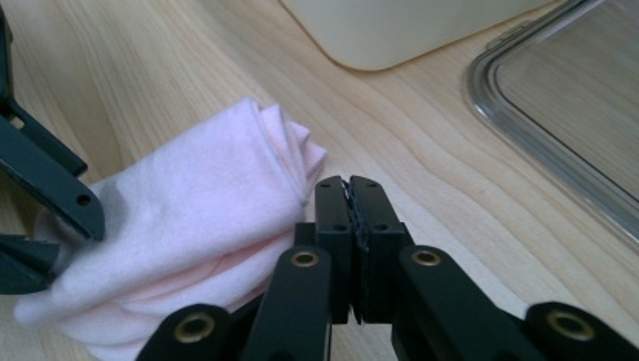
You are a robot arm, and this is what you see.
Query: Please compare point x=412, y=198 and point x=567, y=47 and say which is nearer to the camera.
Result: point x=412, y=198
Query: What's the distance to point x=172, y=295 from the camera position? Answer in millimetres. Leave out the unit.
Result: 84
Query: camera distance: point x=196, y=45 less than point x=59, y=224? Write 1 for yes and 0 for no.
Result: 0
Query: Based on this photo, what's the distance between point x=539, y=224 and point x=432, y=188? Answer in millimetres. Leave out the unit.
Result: 44
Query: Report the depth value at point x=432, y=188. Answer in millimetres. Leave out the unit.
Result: 139
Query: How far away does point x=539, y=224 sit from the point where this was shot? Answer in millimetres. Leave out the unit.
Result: 135
